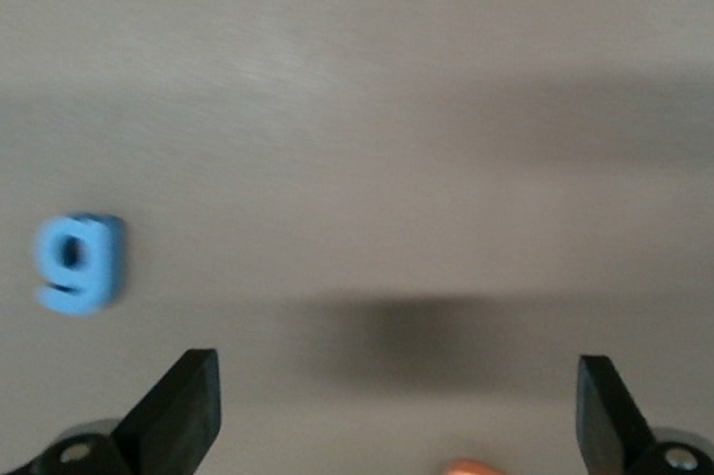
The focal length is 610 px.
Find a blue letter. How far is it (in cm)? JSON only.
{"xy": [77, 249], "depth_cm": 20.8}
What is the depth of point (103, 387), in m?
0.21
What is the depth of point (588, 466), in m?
0.14
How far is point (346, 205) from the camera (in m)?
0.20
